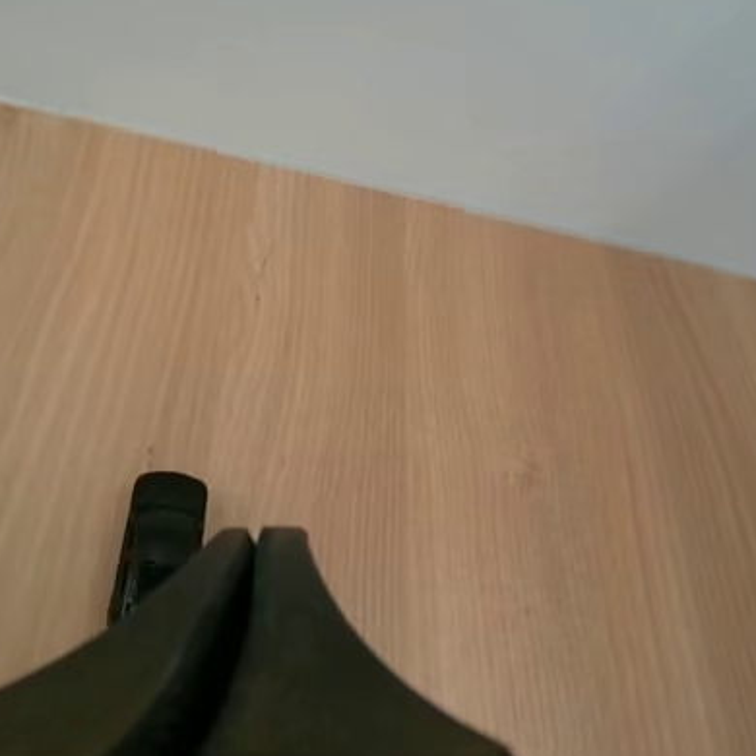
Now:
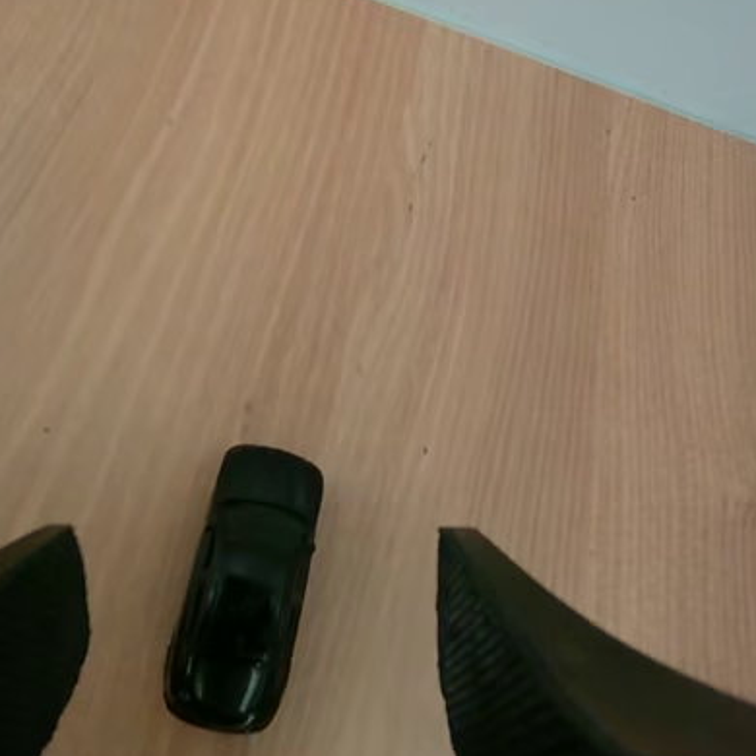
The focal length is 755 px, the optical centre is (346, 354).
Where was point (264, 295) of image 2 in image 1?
[156, 371]
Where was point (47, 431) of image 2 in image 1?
[7, 481]
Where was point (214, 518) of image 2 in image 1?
[132, 519]
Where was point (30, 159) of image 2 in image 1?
out of view
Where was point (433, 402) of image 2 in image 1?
[285, 430]
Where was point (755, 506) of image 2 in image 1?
[528, 476]
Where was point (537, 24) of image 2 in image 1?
[340, 156]
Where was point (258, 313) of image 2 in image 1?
[152, 384]
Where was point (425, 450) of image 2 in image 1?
[282, 464]
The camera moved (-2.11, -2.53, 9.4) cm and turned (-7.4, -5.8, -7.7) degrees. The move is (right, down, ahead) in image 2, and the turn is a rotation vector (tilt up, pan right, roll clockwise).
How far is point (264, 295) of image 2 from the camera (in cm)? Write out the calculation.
Match in image 1: (156, 371)
Lens distortion: small
Corrected for the turn = (156, 371) rotated by (7.4, 5.8, 7.7) degrees = (240, 254)
Disparity in y = 254 - 295 = -41 px
Pixels from centre = 254 - 354 = -100 px
Depth = (focal length × move down - pixels from centre × move ahead) / disparity = (755 × (-2.53) - (-100) × 9.4) / (-41) = (-1910.15 - (-940)) / (-41) = -970.15 / (-41) = 23.7 cm
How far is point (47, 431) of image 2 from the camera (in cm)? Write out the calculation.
Match in image 1: (7, 481)
Lens distortion: small
Corrected for the turn = (7, 481) rotated by (7.4, 5.8, 7.7) degrees = (91, 340)
Disparity in y = 340 - 431 = -91 px
Pixels from centre = 340 - 354 = -14 px
Depth = (focal length × move down - pixels from centre × move ahead) / disparity = (755 × (-2.53) - (-14) × 9.4) / (-91) = (-1910.15 - (-131.6)) / (-91) = -1778.55 / (-91) = 19.5 cm
